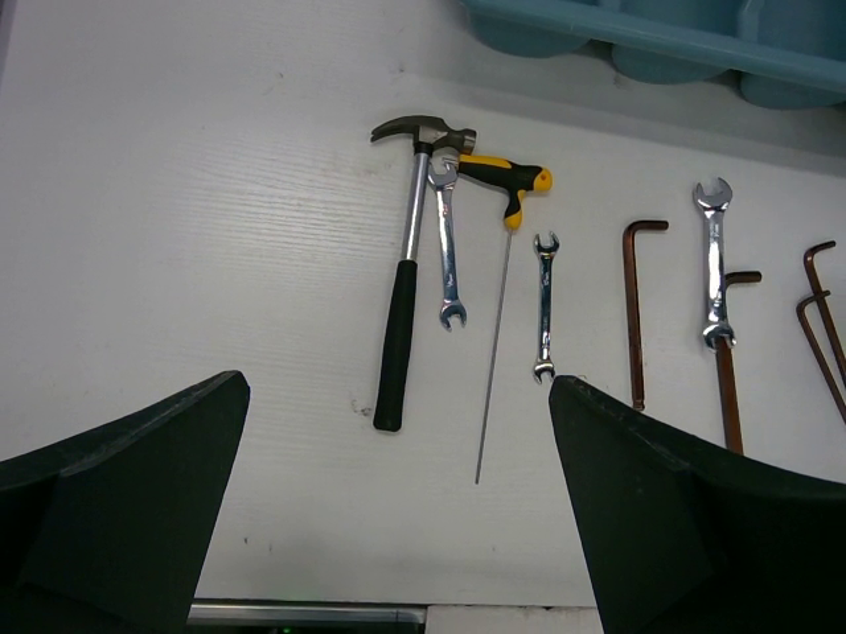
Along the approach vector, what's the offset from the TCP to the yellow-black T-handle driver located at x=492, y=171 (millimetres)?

268

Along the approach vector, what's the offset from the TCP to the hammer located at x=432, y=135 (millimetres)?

282

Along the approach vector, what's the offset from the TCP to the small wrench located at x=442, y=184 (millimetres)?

262

